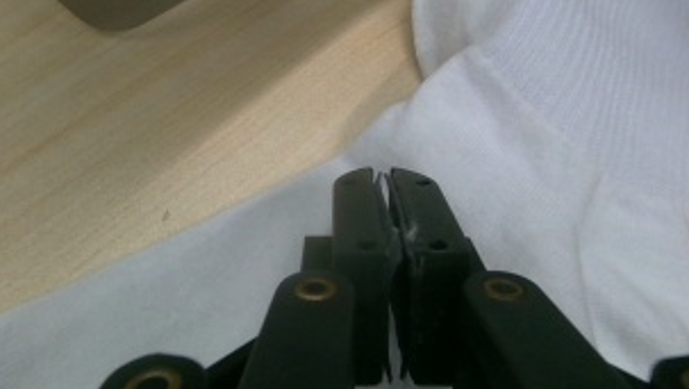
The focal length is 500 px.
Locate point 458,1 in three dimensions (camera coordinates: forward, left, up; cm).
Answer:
(13.8, -3.2, 5.5)

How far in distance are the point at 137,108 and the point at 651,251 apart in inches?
5.22

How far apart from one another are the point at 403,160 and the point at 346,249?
34 mm

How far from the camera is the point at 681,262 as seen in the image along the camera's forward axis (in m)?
0.128

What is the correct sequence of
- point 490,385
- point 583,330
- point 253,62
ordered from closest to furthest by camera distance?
point 490,385
point 583,330
point 253,62

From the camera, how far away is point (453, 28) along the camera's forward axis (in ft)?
0.452

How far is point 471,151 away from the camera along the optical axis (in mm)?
104

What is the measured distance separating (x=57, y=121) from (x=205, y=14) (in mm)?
46

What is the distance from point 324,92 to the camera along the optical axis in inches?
5.01

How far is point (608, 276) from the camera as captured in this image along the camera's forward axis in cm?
11.4

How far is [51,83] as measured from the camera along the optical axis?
0.373 feet

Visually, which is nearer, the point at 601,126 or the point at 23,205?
the point at 23,205

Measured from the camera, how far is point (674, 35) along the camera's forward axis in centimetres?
15.9

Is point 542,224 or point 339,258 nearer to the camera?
point 339,258

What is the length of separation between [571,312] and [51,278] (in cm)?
10.3

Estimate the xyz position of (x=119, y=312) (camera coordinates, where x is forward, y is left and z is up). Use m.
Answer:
(0.099, 0.046, -0.024)

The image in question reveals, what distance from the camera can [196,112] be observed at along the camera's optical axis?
0.118m
